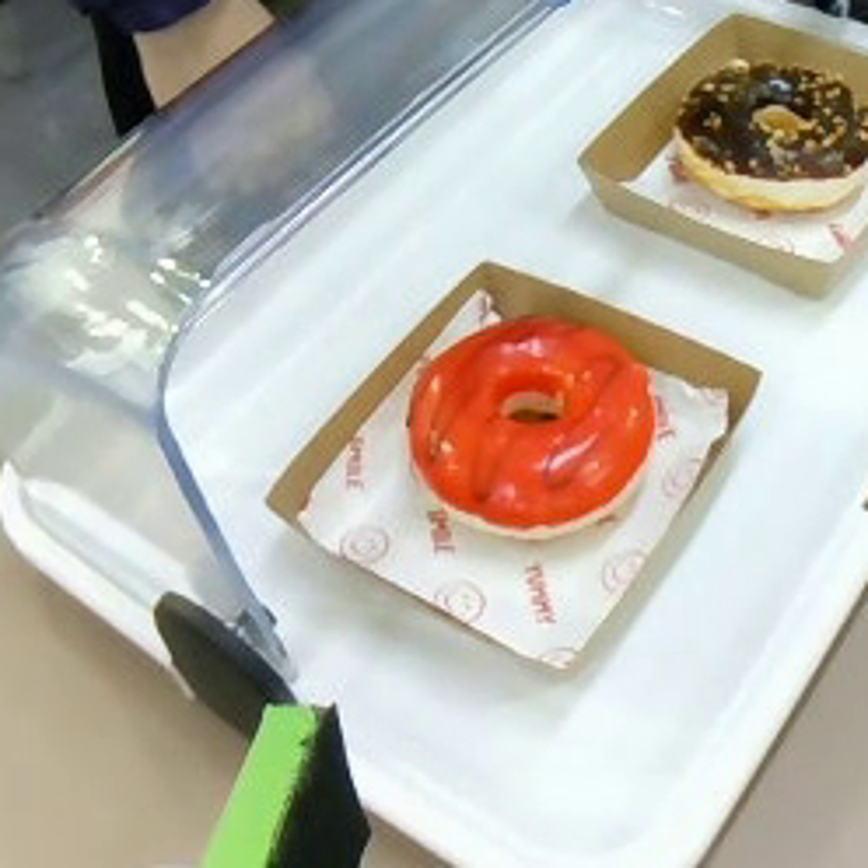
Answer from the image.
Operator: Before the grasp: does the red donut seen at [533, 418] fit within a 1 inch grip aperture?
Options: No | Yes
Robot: No
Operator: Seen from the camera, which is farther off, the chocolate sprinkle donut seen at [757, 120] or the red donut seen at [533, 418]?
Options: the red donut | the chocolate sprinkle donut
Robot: the chocolate sprinkle donut
